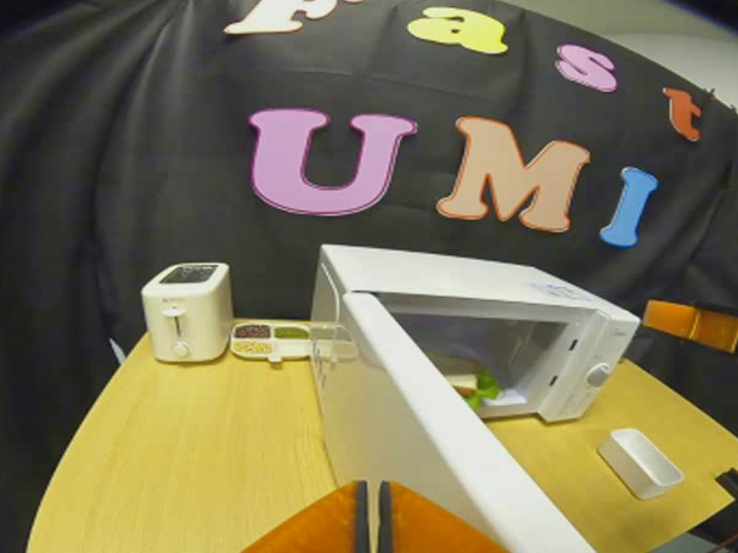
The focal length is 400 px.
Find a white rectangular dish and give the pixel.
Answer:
(641, 461)

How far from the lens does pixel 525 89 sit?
0.759 meters

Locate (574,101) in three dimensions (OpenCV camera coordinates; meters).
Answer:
(0.468, -0.493, 0.740)

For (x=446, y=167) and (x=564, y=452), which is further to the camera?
(x=446, y=167)

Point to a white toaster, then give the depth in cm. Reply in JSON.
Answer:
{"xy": [187, 309], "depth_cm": 55.9}

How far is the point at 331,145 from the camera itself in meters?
0.728

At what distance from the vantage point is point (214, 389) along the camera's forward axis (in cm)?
52.4

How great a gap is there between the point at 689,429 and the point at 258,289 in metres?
1.024

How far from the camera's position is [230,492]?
33.1 cm

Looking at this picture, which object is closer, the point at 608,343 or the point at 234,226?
the point at 608,343

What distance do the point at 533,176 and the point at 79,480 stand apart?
1.010m

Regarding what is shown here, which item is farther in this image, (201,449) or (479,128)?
(479,128)

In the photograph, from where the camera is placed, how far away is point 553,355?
50.9 centimetres

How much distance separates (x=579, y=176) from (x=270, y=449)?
88.2cm

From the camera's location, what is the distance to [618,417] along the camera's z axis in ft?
1.898

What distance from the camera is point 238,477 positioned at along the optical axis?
35.7 cm

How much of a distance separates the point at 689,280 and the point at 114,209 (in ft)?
4.539

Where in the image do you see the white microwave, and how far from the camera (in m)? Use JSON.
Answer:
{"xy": [489, 289], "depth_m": 0.463}

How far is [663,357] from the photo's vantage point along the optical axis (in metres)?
0.858

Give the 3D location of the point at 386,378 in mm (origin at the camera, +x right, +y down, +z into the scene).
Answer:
(10, 70, 228)
